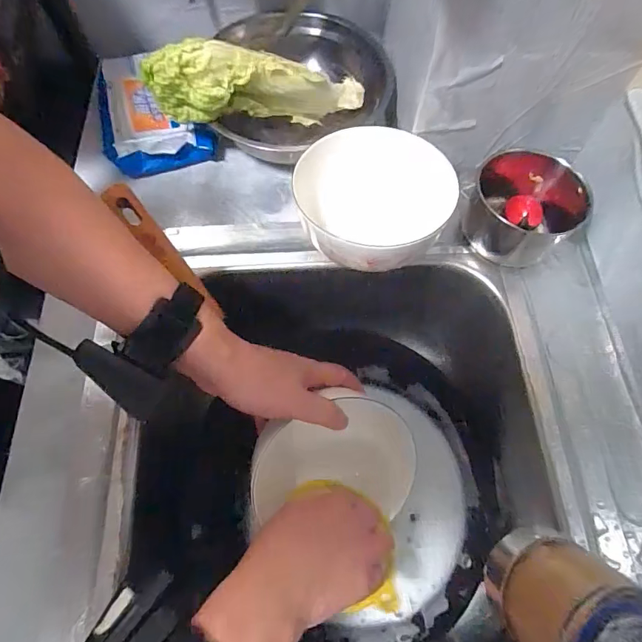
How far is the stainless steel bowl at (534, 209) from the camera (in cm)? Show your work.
Edge pixels: (466, 208), (592, 207)
Physical size ≈ 13.1 cm
Apparent size = √((592 − 466)² + (208 − 207)²) = 126 px
Focal length ≈ 420 px
Distance = focal length × physical size / apparent size = 420 × 13.1 / 126 = 43.7 cm
